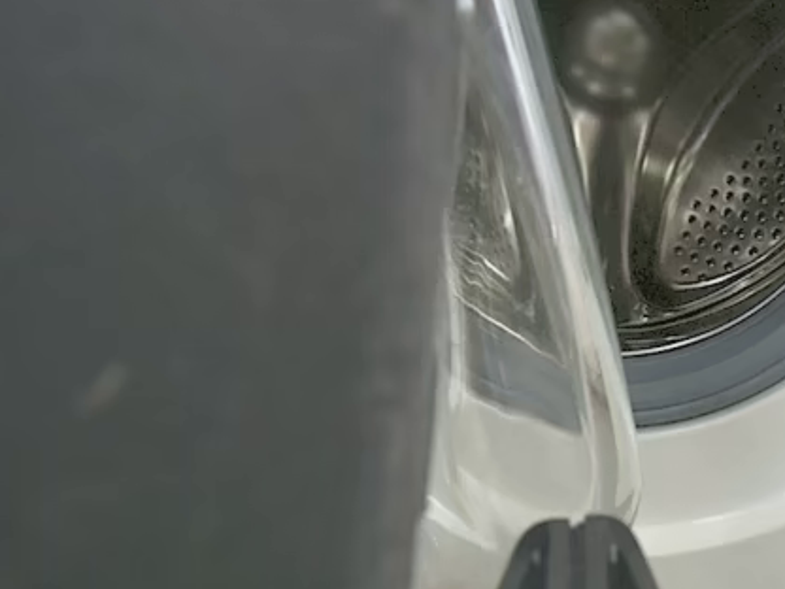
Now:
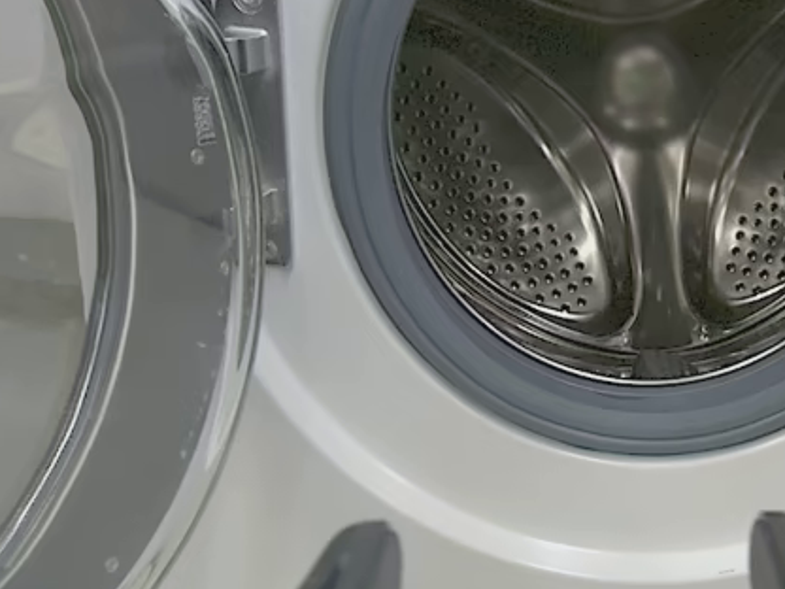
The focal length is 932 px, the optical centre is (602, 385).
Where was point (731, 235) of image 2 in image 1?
[683, 217]
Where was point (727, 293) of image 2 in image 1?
[671, 276]
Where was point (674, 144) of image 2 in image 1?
[638, 116]
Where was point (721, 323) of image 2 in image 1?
[663, 305]
